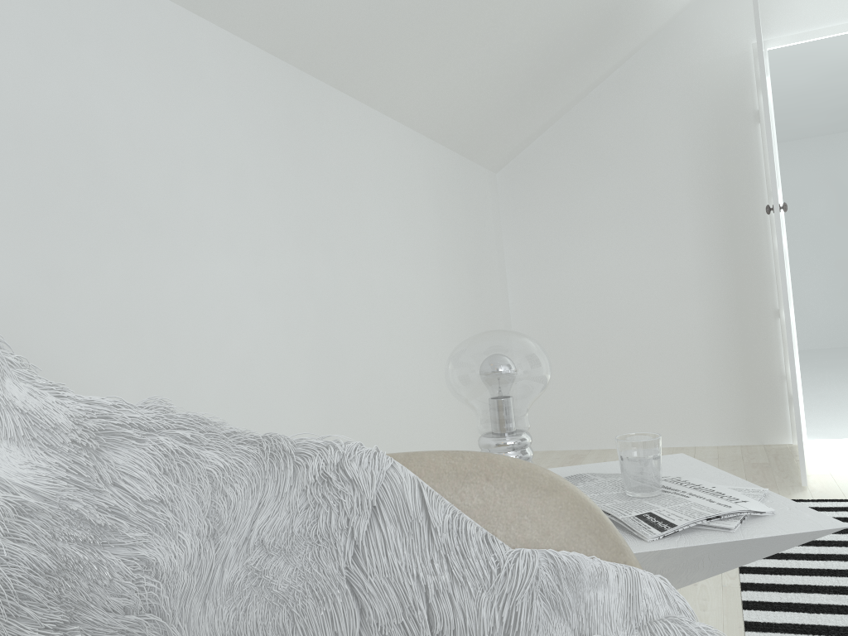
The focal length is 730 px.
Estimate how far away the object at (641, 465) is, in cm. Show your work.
Opposite edges: (638, 433), (638, 497)
True size ≈ 9.7 cm
Apparent size = 497 − 433 = 64 px
Depth = focal length × true size ÷ apparent size = 730 × 9.7 ÷ 64 = 110.6 cm
